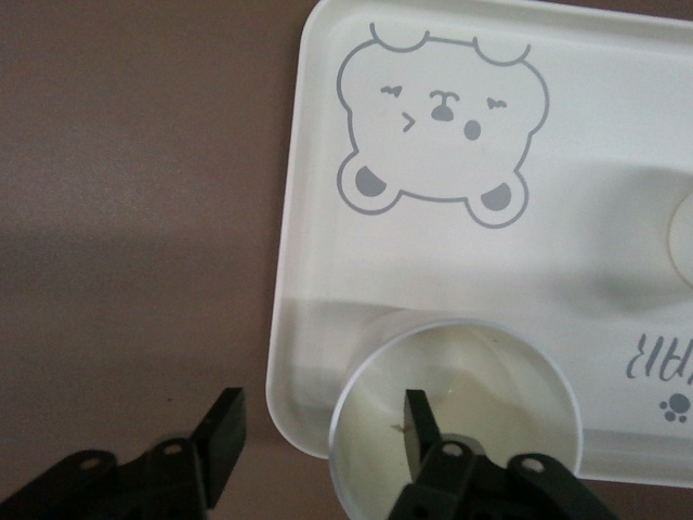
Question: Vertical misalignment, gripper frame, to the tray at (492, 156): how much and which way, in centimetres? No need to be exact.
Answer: up 11 cm

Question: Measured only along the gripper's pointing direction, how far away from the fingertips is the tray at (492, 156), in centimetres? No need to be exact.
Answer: 5 cm

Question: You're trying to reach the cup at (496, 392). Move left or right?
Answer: right

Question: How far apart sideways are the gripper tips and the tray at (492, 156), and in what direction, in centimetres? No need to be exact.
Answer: right 8 cm

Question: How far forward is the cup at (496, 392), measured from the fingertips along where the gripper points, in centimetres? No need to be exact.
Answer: 1 cm

